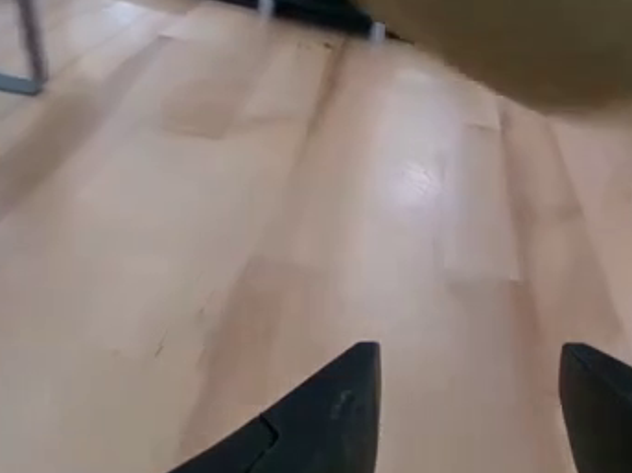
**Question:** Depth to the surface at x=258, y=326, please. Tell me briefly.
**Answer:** Measured from the camera, the surface at x=258, y=326 is 25.2 cm away.

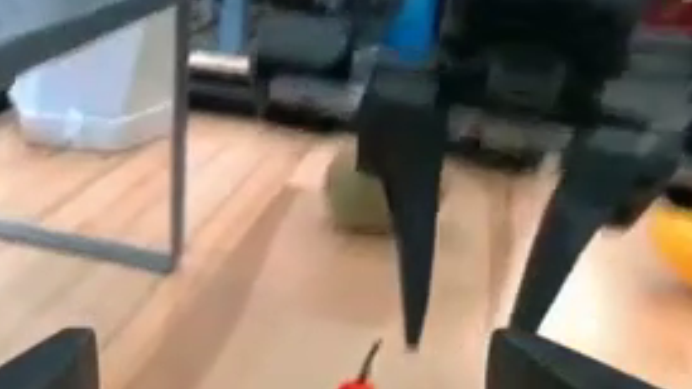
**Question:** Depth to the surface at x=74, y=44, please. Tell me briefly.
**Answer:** Measured from the camera, the surface at x=74, y=44 is 27.4 cm away.

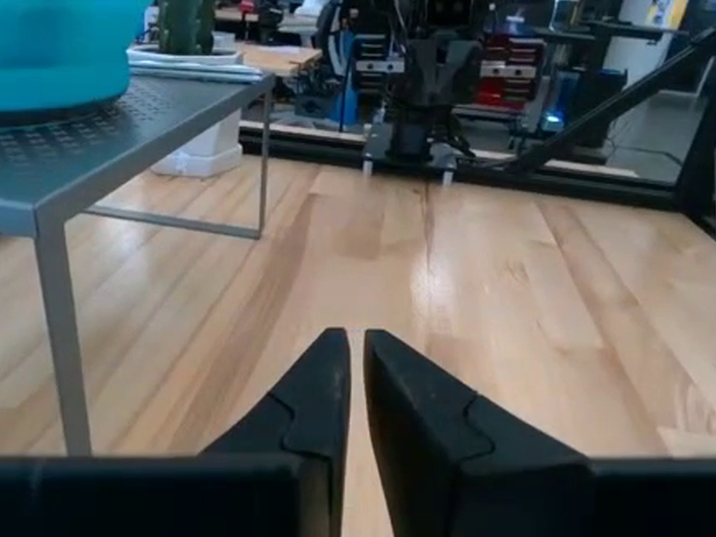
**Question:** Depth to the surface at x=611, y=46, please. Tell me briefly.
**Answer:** Measured from the camera, the surface at x=611, y=46 is 359.5 cm away.

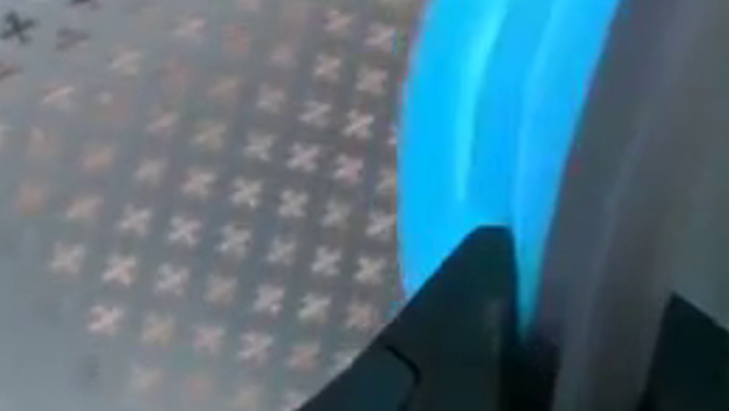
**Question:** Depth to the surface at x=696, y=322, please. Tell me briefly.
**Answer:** Measured from the camera, the surface at x=696, y=322 is 7.8 cm away.

